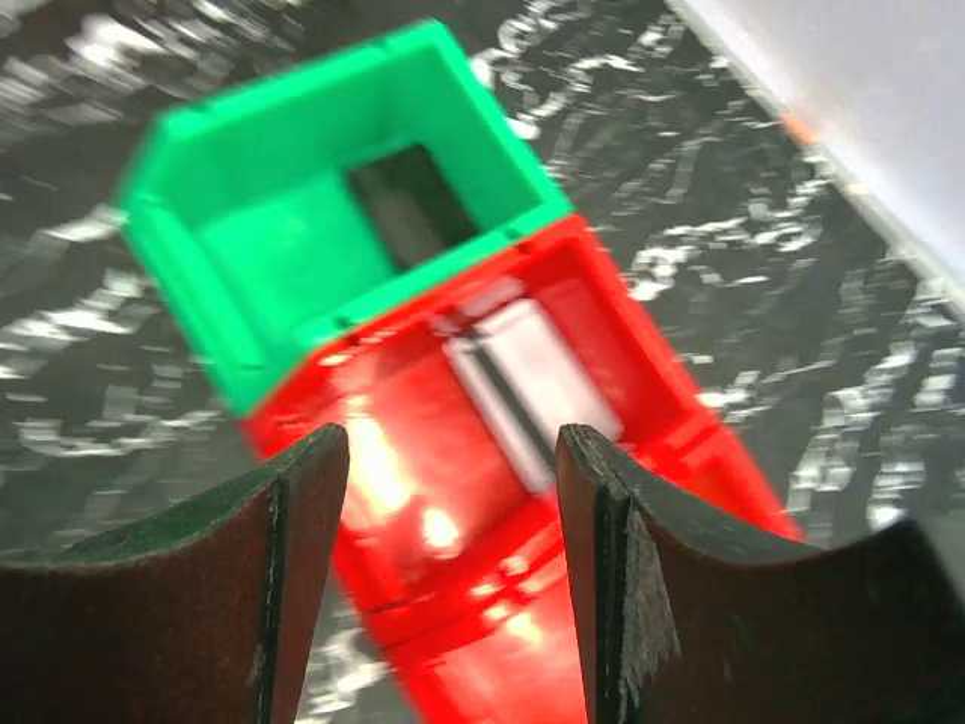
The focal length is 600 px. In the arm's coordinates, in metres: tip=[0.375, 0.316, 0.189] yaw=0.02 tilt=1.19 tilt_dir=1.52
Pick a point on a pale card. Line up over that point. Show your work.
Pale card: at (528, 379)
Where the gripper would land: (399, 496)
Offset right in the picture ≈ 0.067 m
Offset up in the picture ≈ 0.063 m
Picture right, in the arm's axes = (cos(yaw), sin(yaw)) = (cos(0.02), sin(0.02)) = (1.000, 0.020)
Picture up, in the arm's axes = (-sin(yaw), cos(yaw)) = (-0.020, 1.000)
Move = offset right × picture right + offset up × picture up = 0.067 × (1.000, 0.020) + 0.063 × (-0.020, 1.000) = (0.066, 0.064) m
Target = tip + move = (0.375, 0.316) + (0.066, 0.064) = (0.441, 0.380) m
Length of the move = √(0.066² + 0.064²) = 0.092 m
Already lined up (within 0.02 m)? 0.092 ≥ 0.02, so no
